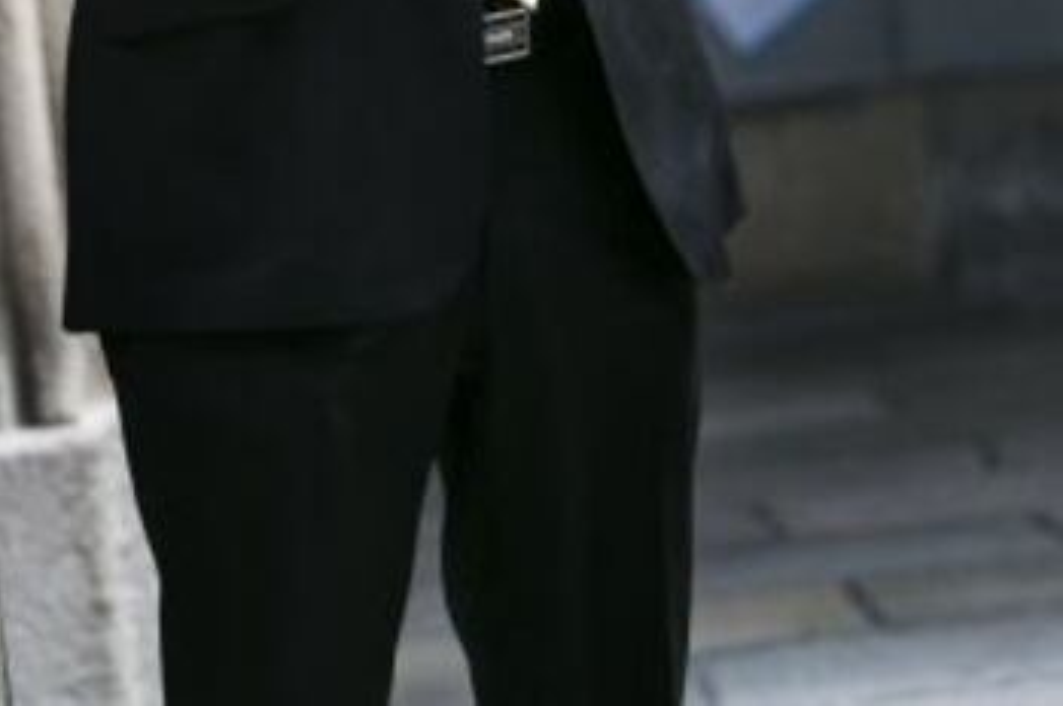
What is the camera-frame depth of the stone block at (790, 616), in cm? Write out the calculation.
Edges: (693, 628), (858, 605)
Actual size parallel to the image plane: about 23.1 cm
Apparent size = sqrt((858 - 693)^2 + (628 - 605)^2) = 167 px
Focal length: about 6280 px
Distance from the camera = focal length * actual size / apparent size = 6280 * 23.1 / 167 = 868.7 cm
